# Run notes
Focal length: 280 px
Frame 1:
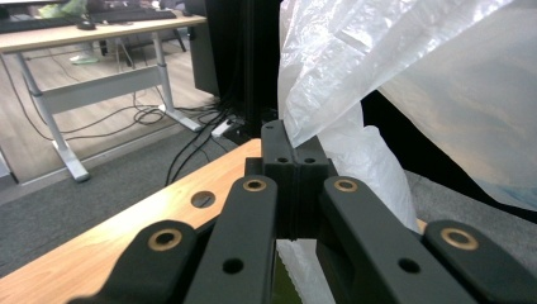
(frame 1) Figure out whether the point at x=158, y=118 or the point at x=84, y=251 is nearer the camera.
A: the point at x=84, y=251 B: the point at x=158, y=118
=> A
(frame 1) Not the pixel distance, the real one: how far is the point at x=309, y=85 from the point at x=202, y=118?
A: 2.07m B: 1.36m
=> A
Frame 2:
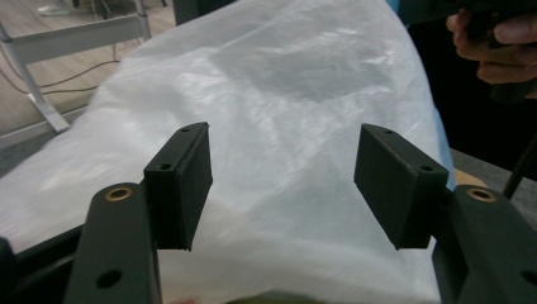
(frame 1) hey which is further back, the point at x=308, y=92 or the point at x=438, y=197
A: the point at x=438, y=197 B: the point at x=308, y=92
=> A
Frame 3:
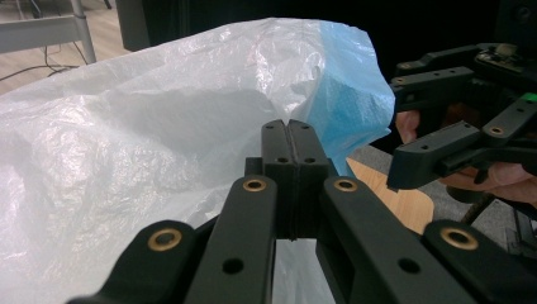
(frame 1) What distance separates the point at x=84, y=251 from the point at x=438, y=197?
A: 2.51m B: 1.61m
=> B
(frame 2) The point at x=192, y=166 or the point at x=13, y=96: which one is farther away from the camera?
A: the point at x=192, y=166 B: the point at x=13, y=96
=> B
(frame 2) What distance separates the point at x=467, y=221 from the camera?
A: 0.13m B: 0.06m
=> B
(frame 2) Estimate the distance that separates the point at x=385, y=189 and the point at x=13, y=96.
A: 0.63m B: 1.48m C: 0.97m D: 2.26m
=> D
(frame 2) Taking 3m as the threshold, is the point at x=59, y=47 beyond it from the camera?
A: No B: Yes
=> A
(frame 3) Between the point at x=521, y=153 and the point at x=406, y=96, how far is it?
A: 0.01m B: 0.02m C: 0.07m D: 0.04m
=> C
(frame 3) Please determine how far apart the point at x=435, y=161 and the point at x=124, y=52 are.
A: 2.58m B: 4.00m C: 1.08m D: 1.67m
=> A
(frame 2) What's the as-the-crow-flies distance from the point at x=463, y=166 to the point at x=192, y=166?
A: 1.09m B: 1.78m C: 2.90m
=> B
